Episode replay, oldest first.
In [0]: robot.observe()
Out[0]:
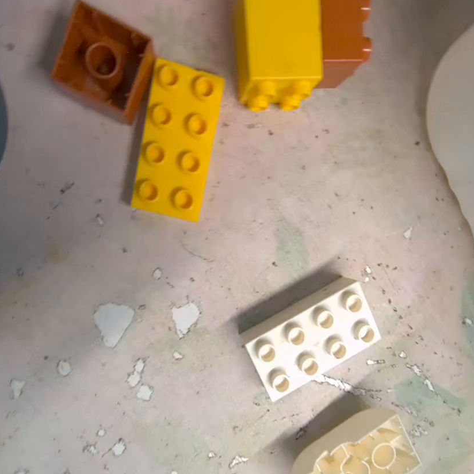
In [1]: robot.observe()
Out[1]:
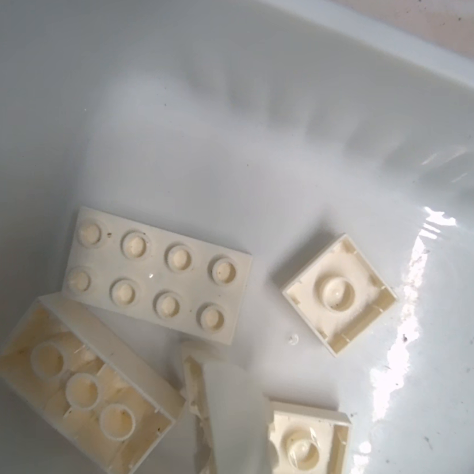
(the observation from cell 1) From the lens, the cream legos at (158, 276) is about 0.14m away.
